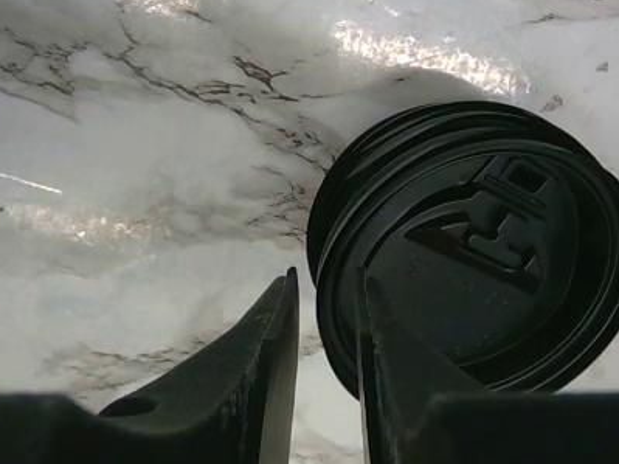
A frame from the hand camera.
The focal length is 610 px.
### For this image, determine the depth of point (227, 323).
About 0.237 metres

### Quick one: depth of point (304, 463)?
About 0.262 metres

### Point (165, 233) to point (391, 75), how far?
About 0.098 metres

### Does point (340, 332) or point (165, 233) sit farther from the camera?
Point (165, 233)

### Next: point (95, 367) or point (391, 75), which is closer to the camera?
Point (391, 75)

### Distance of point (297, 247) from the lens?
About 0.226 metres

### what's the real distance point (304, 463) to point (340, 332)
About 0.107 metres

